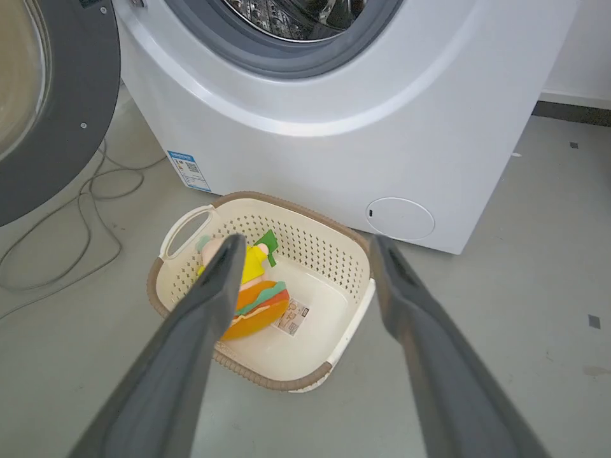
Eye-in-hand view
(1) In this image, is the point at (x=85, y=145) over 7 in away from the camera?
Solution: yes
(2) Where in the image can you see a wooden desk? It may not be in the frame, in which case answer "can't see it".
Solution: can't see it
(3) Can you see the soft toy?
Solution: yes
